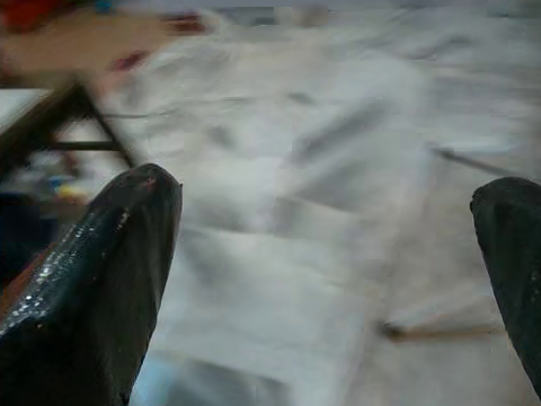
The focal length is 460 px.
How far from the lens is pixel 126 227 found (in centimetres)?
7.3

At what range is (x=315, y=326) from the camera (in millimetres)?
907

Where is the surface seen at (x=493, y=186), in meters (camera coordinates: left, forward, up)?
(-0.049, 0.097, 0.004)

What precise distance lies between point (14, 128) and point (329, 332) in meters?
0.710

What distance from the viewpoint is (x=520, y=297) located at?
0.268ft

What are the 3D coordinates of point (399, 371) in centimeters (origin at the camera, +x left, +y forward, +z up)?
(-23.1, 81.6, -30.1)

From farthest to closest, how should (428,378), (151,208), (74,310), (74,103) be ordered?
1. (74,103)
2. (428,378)
3. (151,208)
4. (74,310)

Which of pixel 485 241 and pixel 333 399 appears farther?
pixel 333 399

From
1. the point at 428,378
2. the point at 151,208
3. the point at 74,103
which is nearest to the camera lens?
the point at 151,208

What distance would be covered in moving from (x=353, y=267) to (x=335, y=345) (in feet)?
0.570

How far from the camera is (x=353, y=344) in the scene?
2.837 ft

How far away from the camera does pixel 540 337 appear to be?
76 millimetres

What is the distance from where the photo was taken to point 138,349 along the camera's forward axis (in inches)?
3.11

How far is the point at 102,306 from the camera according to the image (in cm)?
6.6

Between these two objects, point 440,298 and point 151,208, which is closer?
point 151,208

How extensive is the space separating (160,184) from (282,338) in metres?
0.863

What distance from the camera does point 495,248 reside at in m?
0.092

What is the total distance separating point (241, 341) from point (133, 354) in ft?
2.918

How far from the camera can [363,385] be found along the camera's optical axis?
81.7cm

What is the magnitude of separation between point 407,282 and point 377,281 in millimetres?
61

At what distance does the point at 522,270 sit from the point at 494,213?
15mm

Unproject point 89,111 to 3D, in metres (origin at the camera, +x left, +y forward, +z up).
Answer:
(0.386, 0.984, 0.197)
